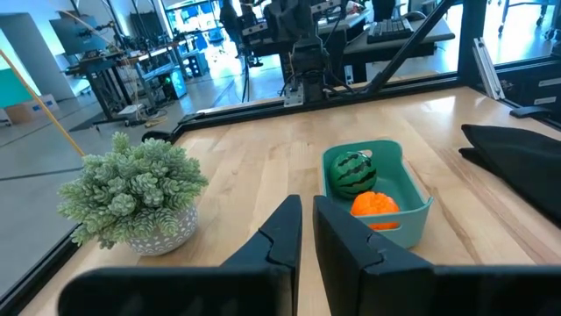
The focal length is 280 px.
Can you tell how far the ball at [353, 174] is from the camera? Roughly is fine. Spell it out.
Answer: Thirty-four centimetres.
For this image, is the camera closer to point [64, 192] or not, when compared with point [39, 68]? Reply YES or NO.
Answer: YES.
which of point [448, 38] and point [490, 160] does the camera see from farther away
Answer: Point [448, 38].
